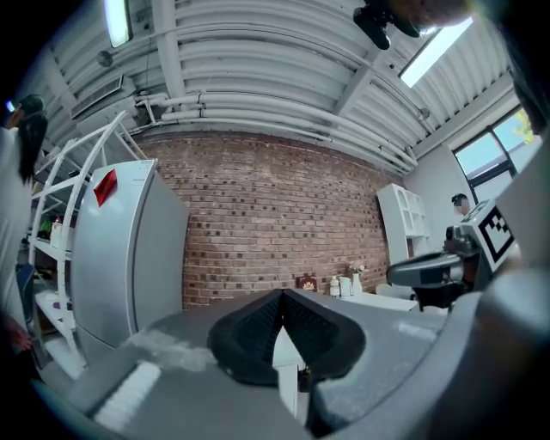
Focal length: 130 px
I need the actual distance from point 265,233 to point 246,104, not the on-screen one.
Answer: 1.328 meters.
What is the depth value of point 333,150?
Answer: 1.568 meters.
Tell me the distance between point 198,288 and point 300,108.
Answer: 1.830 meters.
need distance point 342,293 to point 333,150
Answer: 1.718 meters.
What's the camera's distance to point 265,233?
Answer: 1.061 meters.
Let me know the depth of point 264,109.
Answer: 1.122 meters.
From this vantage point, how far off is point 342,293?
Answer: 0.933 meters.
